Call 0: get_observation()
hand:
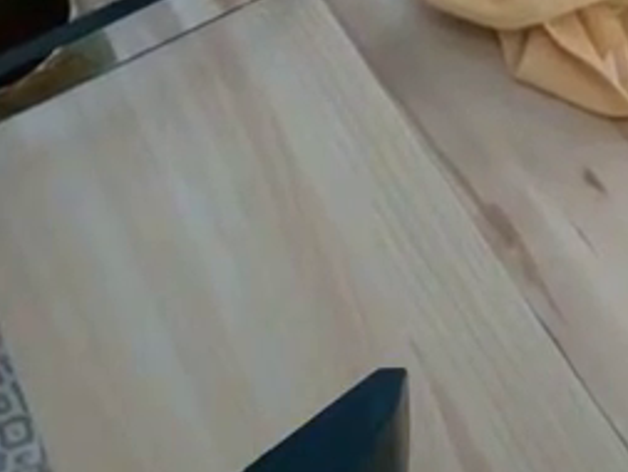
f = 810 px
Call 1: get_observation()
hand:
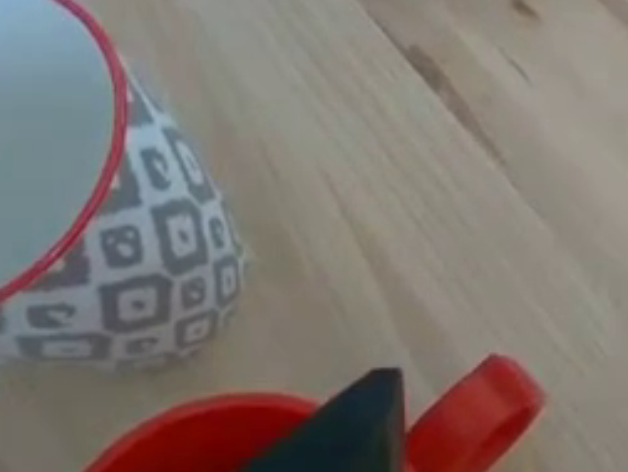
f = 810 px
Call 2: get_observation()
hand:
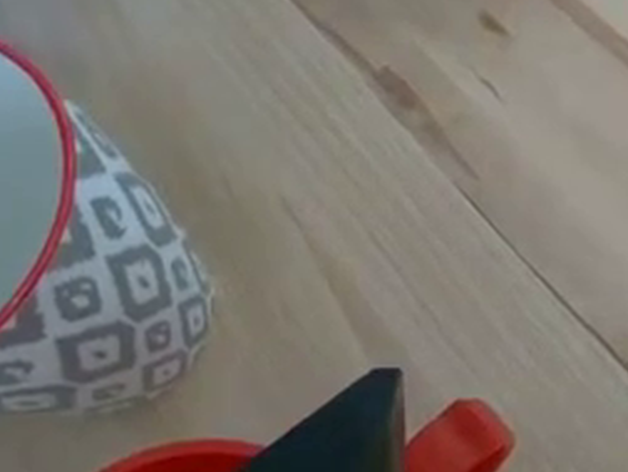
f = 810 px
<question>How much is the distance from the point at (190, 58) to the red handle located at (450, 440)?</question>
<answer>Around 20.1 cm.</answer>
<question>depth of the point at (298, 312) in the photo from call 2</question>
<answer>Around 27.6 cm.</answer>
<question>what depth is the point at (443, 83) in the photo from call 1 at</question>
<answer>Around 45.6 cm.</answer>
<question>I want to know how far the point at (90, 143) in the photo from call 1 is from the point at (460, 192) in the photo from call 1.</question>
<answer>Around 12.6 cm.</answer>
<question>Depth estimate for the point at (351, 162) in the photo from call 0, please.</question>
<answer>Around 37.5 cm.</answer>
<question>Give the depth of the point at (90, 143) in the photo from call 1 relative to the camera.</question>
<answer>Around 19.6 cm.</answer>
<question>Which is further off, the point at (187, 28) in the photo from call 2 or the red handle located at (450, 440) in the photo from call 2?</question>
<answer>The point at (187, 28) in the photo from call 2.</answer>
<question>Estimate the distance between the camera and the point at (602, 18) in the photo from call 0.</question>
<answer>Around 51.6 cm.</answer>
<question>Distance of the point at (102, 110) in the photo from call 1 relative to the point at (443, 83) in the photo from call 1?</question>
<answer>Around 29.3 cm.</answer>
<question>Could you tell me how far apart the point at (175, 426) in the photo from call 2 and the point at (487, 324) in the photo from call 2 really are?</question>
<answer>Around 10.6 cm.</answer>
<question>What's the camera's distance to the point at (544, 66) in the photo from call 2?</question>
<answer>Around 44.4 cm.</answer>
